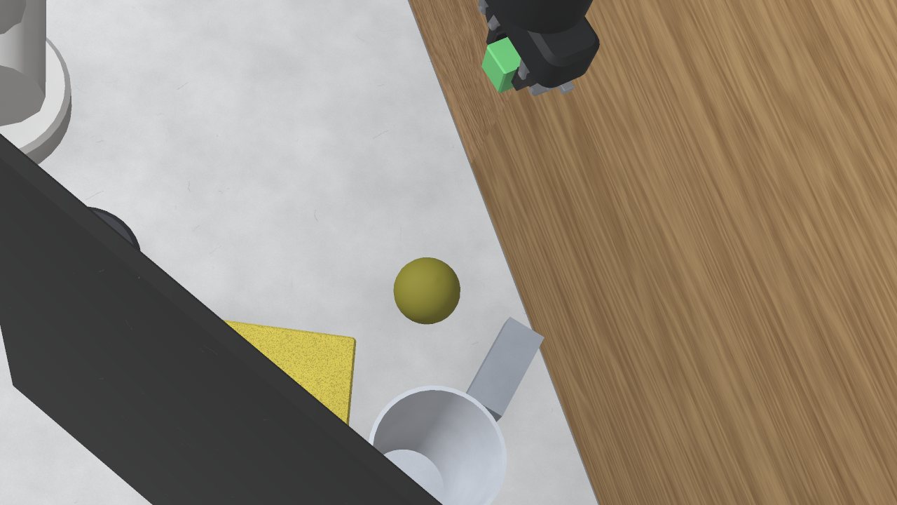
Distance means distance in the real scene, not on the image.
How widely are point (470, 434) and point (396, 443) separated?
6.9 centimetres

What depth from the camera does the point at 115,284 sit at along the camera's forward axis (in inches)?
19.06

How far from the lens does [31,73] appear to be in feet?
2.78

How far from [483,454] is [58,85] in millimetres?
402

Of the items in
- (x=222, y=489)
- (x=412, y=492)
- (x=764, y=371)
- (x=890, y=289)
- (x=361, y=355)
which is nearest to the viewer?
(x=412, y=492)

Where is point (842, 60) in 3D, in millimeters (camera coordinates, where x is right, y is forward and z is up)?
(340, 1150, 165)

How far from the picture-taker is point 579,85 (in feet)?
5.32

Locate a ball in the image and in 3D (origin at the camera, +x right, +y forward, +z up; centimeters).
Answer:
[427,290], at (-1.5, 95.0, -2.7)

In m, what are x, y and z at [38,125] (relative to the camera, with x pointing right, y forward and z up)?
(-0.289, 0.940, 0.089)

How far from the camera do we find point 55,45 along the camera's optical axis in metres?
1.00

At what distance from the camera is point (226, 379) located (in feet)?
1.58

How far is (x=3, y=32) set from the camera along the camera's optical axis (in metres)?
0.83

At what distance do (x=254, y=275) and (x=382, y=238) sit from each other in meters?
0.10

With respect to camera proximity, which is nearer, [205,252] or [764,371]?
[205,252]

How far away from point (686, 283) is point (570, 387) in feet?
1.34

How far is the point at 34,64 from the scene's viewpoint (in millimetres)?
851

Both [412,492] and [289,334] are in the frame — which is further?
[289,334]

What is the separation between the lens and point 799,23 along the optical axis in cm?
119.3
